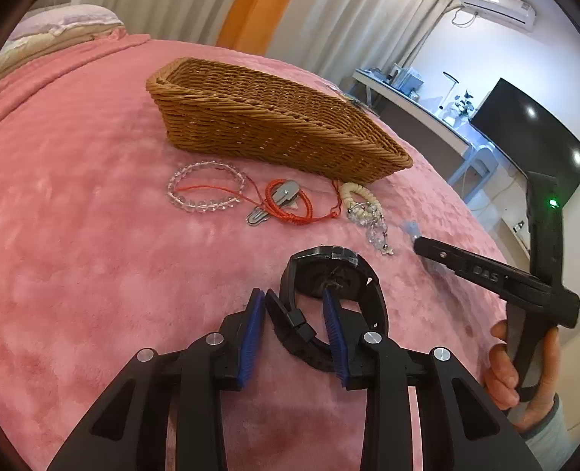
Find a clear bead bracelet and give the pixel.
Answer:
[204,187]

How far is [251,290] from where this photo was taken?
0.123m

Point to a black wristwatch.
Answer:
(333, 286)

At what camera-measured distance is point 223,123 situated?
0.527 ft

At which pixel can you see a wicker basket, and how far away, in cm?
[257,119], 15.6 cm

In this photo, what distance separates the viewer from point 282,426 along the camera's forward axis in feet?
0.256

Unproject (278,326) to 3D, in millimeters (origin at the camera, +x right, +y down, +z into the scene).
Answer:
(-6, 45, 108)

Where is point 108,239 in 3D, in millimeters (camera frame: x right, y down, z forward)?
(-103, 2, 102)

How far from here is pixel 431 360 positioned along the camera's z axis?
0.193 feet

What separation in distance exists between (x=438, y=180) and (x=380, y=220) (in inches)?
19.21

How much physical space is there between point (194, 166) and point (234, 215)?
62 mm

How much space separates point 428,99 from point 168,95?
2336mm

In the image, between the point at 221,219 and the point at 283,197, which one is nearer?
the point at 221,219

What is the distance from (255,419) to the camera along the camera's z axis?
0.251 ft

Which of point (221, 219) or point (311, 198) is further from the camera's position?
point (311, 198)

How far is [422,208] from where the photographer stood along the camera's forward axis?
0.318 meters

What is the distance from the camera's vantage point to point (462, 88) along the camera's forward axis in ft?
4.139

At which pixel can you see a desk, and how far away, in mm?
[422,113], 1183 mm

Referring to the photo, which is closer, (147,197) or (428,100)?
(147,197)

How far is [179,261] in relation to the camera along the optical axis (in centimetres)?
11.6

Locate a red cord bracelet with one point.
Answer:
(291,206)

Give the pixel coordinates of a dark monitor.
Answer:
(530, 138)

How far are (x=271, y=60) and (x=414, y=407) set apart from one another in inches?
54.45
